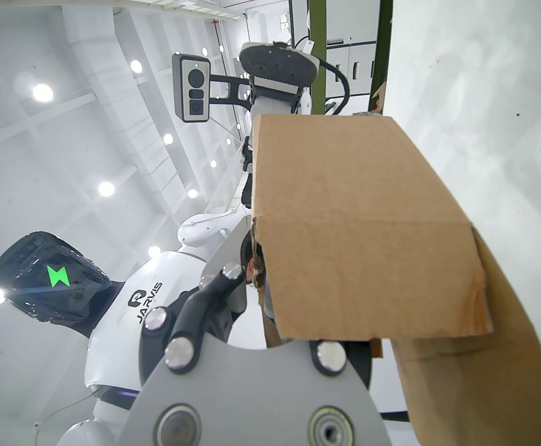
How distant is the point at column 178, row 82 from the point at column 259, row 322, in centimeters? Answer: It comes to 39 cm.
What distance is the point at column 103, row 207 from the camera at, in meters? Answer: It's roughly 3.73 m from the lens.
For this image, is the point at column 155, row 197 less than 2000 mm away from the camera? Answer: no
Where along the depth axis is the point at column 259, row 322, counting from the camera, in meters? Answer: About 0.38 m.
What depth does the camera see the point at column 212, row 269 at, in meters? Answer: The depth is 0.09 m.
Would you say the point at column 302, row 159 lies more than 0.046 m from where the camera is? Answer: yes
